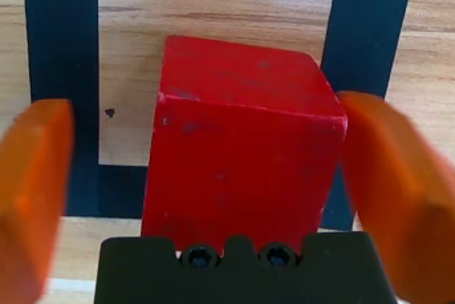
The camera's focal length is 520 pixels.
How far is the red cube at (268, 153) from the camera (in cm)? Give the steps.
Actual span ~ 3.8 cm
Endpoints: (152, 139), (336, 162)
Span in the image = sqrt((336 - 152)**2 + (162 - 139)**2) = 185 px
Distance from the camera = focal length * actual span / span in the image = 520 * 3.8 / 185 = 10.7 cm
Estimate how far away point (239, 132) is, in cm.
10.6
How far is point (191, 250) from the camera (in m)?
0.081
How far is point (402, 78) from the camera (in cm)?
14.6
